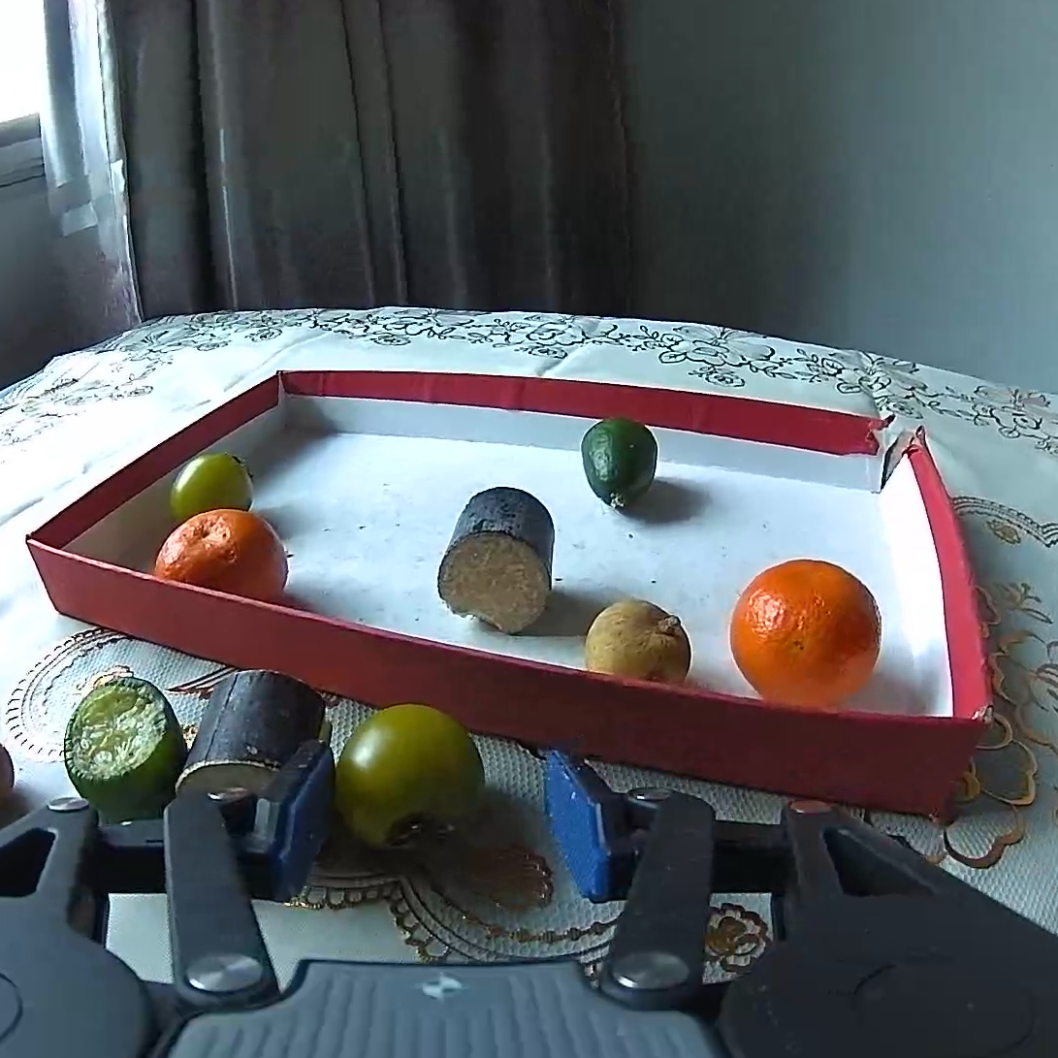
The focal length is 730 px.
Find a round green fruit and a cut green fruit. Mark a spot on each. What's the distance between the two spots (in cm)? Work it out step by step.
Round green fruit: at (406, 773), depth ≈ 15.1 cm
Cut green fruit: at (125, 747), depth ≈ 15.9 cm
Difference in the image plane ≈ 6.8 cm
Depth difference = 15.9 - 15.1 = 0.8 cm
Total distance = √(difference in the image plane² + depth difference²) = √(6.8² + 0.8²) = 6.8 cm
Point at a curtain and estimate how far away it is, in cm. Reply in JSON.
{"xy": [348, 135], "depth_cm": 76.6}
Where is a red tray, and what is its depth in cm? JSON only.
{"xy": [543, 705], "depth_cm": 17.3}
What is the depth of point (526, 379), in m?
0.329
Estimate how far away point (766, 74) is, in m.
0.807
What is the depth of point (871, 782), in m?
0.150
